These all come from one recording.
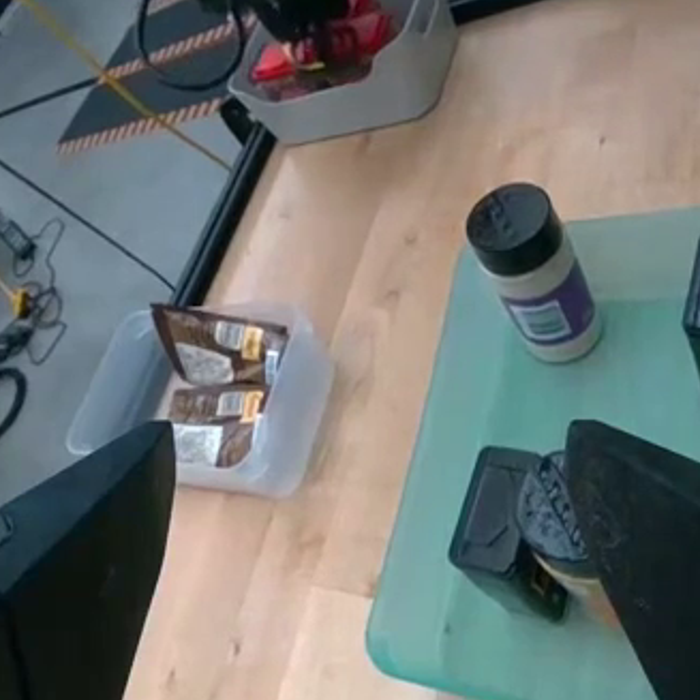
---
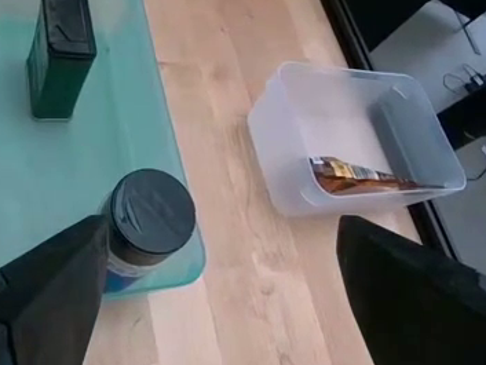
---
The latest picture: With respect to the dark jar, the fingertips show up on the right side of the frame.
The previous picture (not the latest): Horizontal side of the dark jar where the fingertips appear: left
